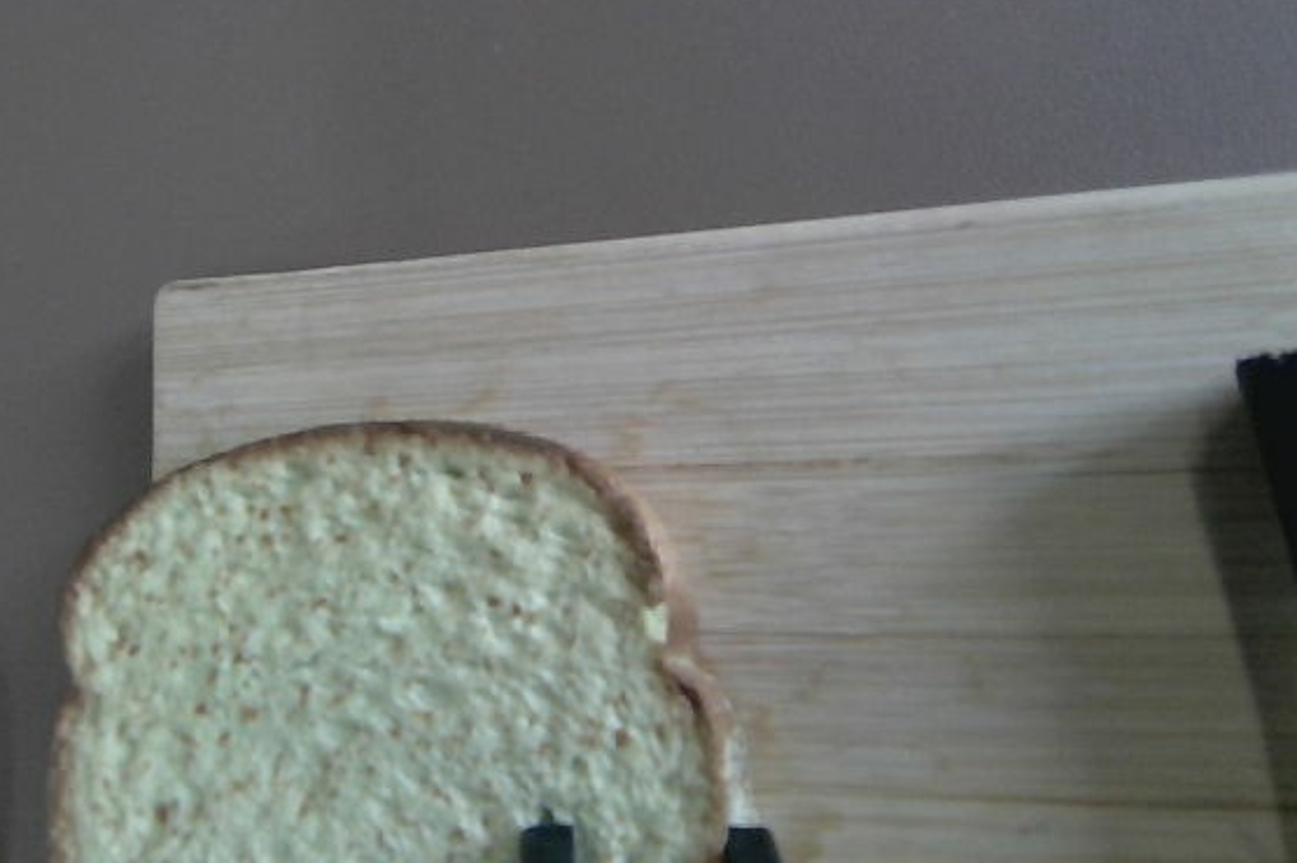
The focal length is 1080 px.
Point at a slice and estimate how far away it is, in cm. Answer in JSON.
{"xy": [365, 656], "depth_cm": 16.0}
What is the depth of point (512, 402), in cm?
18.5
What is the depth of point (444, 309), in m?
0.19
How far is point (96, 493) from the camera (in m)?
0.22
